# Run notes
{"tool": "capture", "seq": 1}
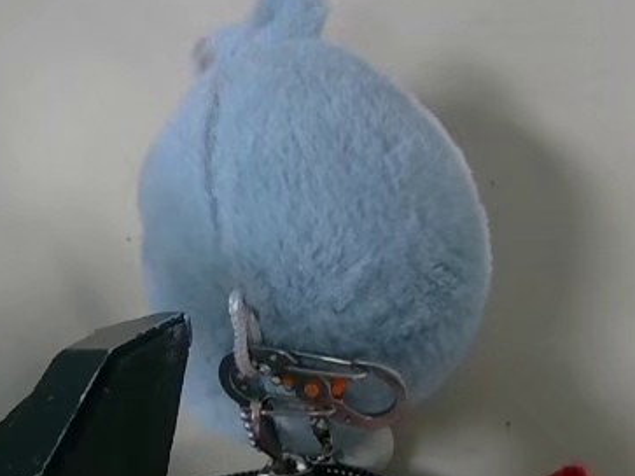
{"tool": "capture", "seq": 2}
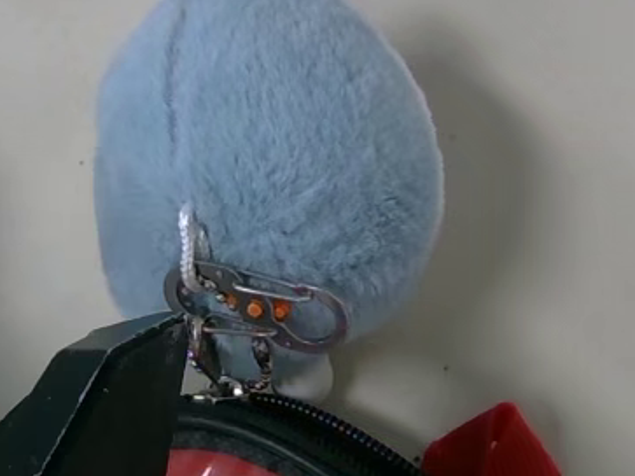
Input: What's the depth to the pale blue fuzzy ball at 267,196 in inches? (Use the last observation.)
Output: around 4.5 inches
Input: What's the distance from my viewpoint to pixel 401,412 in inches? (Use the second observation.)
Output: around 5.6 inches
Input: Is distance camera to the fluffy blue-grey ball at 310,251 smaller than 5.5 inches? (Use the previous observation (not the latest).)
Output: yes
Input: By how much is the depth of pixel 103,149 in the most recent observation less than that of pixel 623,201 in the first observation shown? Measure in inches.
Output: 0.8 inches
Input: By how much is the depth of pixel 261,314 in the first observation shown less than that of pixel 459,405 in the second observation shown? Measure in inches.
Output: 1.1 inches
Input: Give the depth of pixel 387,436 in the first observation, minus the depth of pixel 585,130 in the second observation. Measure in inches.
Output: -1.2 inches
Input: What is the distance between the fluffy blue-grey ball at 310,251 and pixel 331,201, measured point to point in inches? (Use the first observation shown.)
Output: around 0.3 inches
